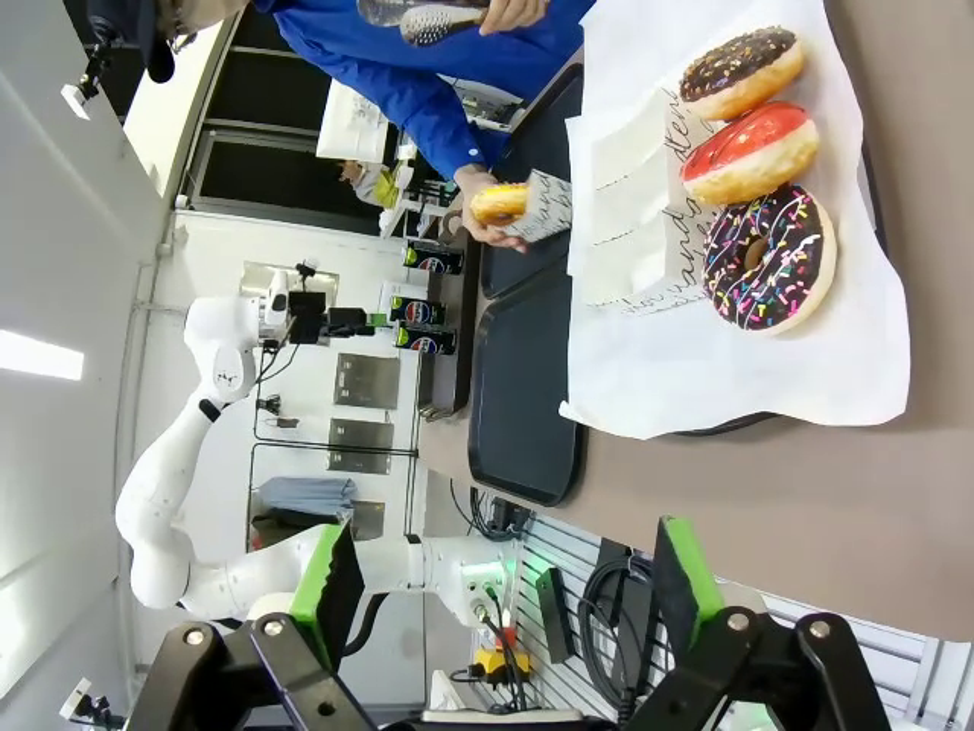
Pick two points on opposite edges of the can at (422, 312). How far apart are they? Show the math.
True size ≈ 11.0 cm
Opposite edges: (390, 308), (445, 315)
Size in the image = √((445 − 390)² + (315 − 308)²) = 55 px
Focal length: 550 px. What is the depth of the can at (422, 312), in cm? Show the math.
Distance from the camera = focal length × true size / size in the image = 550 × 11.0 / 55 = 110.0 cm
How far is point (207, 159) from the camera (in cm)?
379.0
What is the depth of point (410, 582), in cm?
104.0
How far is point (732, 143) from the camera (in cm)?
26.9
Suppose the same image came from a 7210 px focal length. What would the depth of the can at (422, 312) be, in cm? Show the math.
Distance from the camera = focal length × true size / size in the image = 7210 × 11.0 / 55 = 1442.0 cm
